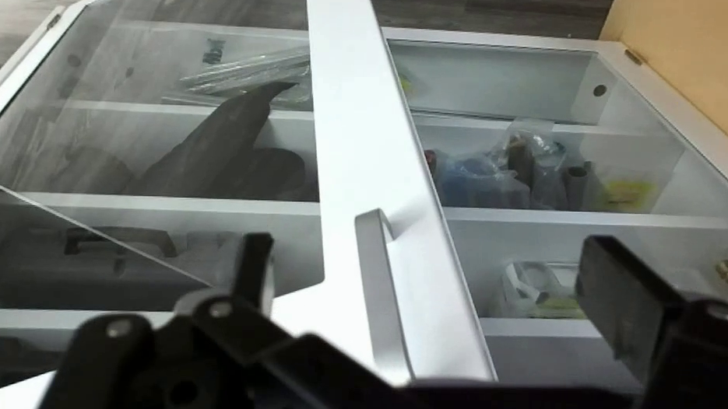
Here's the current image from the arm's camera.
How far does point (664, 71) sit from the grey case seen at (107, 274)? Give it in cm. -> 114.4 centimeters.
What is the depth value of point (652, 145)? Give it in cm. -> 113.5 centimeters.
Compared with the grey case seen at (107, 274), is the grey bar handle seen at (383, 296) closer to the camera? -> Yes.
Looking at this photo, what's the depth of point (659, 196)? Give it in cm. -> 117.2 centimeters.
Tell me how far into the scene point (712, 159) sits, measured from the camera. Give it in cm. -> 101.2 centimeters.
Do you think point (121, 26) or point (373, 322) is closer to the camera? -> Point (373, 322).
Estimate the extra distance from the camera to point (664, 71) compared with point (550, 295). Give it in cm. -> 35.4 centimeters.
